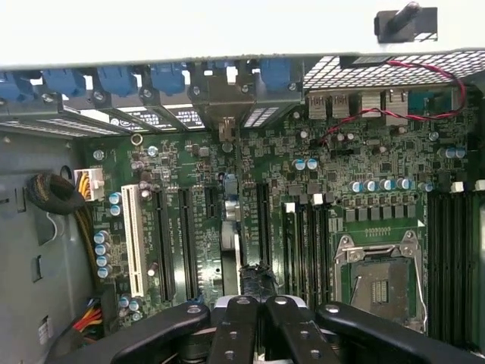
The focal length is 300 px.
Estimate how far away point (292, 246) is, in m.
0.239
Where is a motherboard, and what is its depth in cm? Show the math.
Location: (339, 215)
Endpoints: (94, 223), (470, 214)
Span in pixels = √((470 - 94)² + (223 - 214)²) = 376 px
Actual span ≈ 31.0 cm
Depth = focal length · actual span / span in pixels = 300 · 31.0 / 376 = 24.7 cm
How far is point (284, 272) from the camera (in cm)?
24.6
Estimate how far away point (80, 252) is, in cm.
22.9
